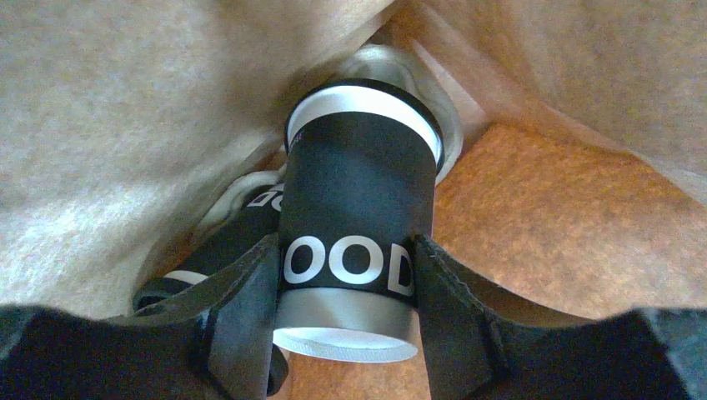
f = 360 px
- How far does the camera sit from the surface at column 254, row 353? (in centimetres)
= 9.7
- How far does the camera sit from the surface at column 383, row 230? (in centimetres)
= 13.3
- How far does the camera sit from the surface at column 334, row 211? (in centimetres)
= 13.5
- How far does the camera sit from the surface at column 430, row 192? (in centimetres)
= 16.0
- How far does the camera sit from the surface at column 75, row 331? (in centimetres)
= 4.0
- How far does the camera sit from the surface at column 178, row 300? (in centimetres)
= 8.1
